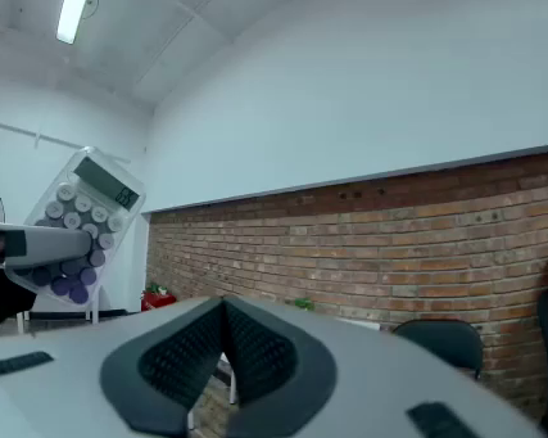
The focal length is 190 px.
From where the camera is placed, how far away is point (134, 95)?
1946mm

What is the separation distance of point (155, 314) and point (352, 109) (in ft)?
3.561

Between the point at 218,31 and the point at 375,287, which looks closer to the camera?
the point at 375,287

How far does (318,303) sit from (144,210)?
212.1cm

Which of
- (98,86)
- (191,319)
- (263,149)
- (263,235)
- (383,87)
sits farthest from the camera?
(98,86)

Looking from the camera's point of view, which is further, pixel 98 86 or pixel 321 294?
pixel 98 86

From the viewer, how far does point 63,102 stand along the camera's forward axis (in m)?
1.197

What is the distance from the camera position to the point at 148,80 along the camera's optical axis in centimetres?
175.7

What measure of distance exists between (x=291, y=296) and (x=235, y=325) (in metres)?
1.081

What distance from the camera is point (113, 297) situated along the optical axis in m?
1.801

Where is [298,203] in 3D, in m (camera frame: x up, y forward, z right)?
(0.088, 1.149, 0.143)

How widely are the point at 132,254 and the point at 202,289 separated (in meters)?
1.259

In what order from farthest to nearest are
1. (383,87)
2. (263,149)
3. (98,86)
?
(98,86) → (263,149) → (383,87)

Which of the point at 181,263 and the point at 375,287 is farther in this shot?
the point at 181,263

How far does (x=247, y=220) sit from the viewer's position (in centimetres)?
133.5

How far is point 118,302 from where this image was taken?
1848 mm

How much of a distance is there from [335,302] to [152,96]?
312.7 centimetres

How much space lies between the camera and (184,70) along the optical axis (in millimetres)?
1739

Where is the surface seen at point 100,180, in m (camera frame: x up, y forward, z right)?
(0.035, 0.137, -0.165)

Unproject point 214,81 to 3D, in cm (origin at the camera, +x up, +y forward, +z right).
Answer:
(130.7, 151.7, -50.0)

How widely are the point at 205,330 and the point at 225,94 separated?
1753 mm

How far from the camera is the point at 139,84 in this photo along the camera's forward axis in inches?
69.94

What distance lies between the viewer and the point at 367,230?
94.3 cm
